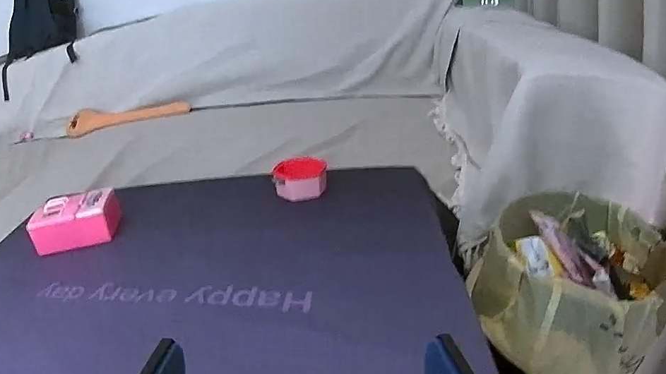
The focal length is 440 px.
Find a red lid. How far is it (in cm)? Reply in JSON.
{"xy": [301, 169], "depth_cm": 56.2}
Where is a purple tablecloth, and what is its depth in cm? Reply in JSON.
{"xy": [236, 354], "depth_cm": 30.9}
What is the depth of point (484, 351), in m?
0.28
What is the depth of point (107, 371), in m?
0.30
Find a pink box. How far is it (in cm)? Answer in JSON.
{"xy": [73, 220], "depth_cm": 46.1}
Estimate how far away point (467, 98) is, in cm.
76.1
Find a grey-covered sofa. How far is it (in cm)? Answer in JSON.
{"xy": [200, 86], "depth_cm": 110.8}
